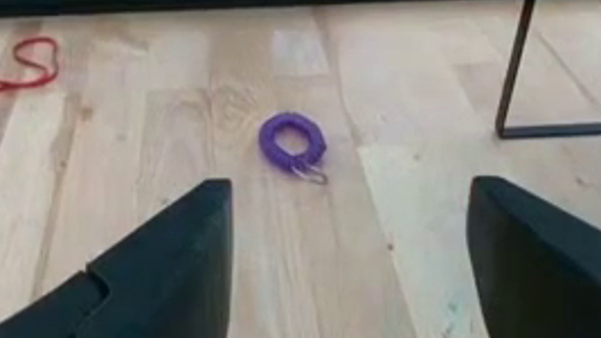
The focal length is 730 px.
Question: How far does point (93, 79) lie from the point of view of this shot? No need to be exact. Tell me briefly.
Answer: The camera is separated from point (93, 79) by 54 centimeters.

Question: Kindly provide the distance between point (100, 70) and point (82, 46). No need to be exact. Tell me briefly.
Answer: Measured in 3D, the distance from point (100, 70) to point (82, 46) is 4 centimeters.

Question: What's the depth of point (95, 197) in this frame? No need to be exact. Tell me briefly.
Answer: From the viewpoint of this photo, point (95, 197) is 44 centimeters away.

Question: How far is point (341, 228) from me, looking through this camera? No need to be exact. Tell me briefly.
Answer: Seen from the camera, point (341, 228) lies at a depth of 43 centimeters.

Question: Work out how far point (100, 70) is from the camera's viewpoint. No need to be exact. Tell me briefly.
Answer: In this image, the depth of point (100, 70) is roughly 55 centimeters.

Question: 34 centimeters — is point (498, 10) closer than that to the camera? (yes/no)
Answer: No

